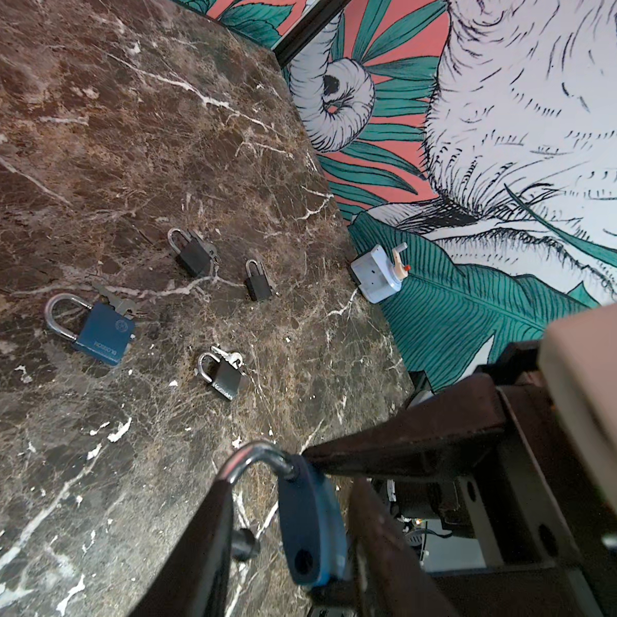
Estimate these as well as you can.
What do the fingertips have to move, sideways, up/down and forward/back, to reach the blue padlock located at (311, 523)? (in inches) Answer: Right by 0.4 inches; down by 1.1 inches; forward by 0.4 inches
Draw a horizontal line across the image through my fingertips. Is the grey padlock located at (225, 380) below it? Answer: No
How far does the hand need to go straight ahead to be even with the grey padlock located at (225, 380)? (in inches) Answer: 8.4 inches
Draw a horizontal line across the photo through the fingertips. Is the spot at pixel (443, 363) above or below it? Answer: Above
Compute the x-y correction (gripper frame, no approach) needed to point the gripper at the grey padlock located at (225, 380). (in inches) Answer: Left by 2.2 inches; down by 5.4 inches
